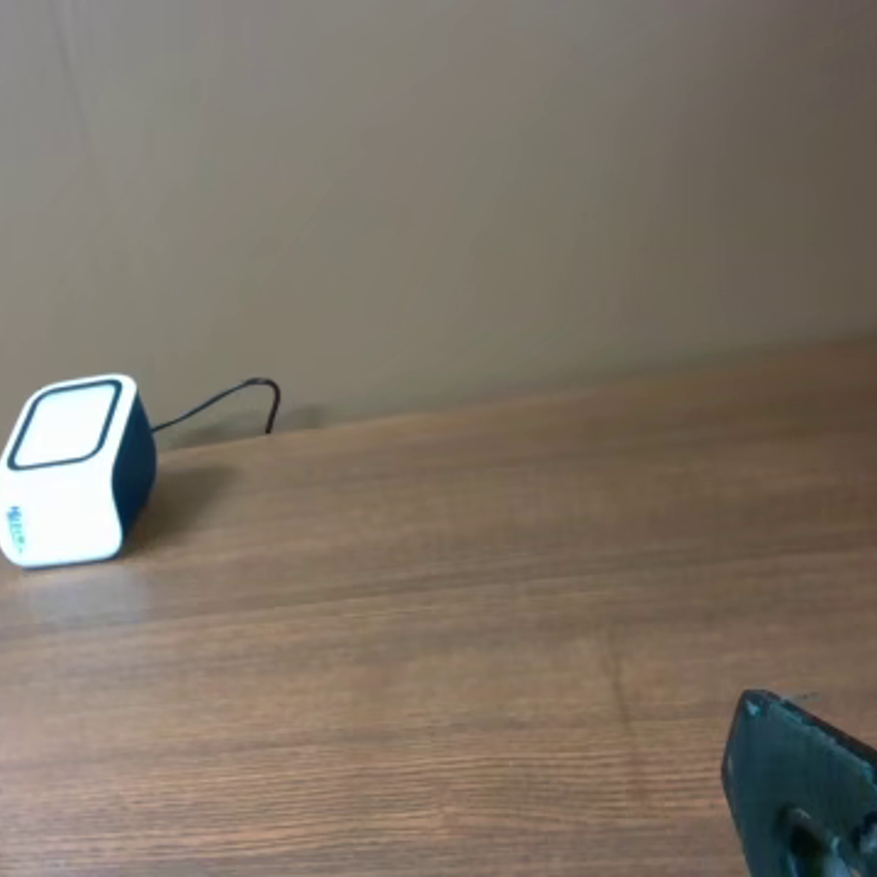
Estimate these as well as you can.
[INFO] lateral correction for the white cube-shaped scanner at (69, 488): Left
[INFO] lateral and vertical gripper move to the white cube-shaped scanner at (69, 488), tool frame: 7.0in left, 6.6in down
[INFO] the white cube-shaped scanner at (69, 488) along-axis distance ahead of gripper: 14.6in
